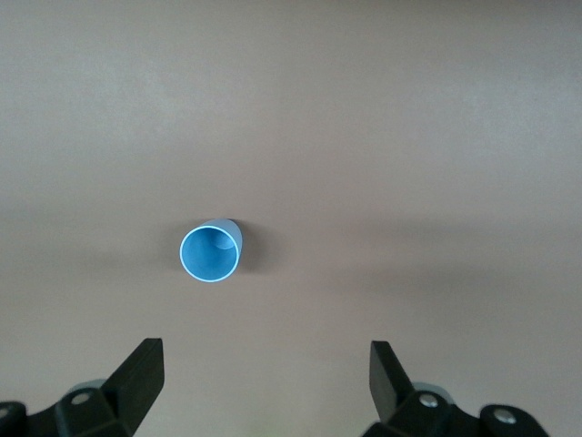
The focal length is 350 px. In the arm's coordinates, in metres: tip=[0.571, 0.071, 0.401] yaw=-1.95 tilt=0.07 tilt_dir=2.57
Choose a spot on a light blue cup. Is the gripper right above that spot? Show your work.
Light blue cup: at (211, 248)
Where the gripper would land: (286, 211)
Error right in the picture ≈ -0.119 m
Error up in the picture ≈ -0.053 m
Picture right, in the arm's axes = (cos(yaw), sin(yaw)) = (cos(-1.95), sin(-1.95)) = (-0.370, -0.929)
Picture up, in the arm's axes = (-sin(yaw), cos(yaw)) = (0.929, -0.370)
Move = error right · picture right + error up · picture up = -0.119 · (-0.370, -0.929) + (-0.053) · (0.929, -0.370) = (-0.005, 0.130) m
New position = tip + move = (0.571, 0.071) + (-0.005, 0.130) = (0.566, 0.201) m
Length of the move = √((-0.005)² + 0.130²) = 0.130 m
Lined up (within 0.02 m)? 0.130 ≥ 0.02, so no
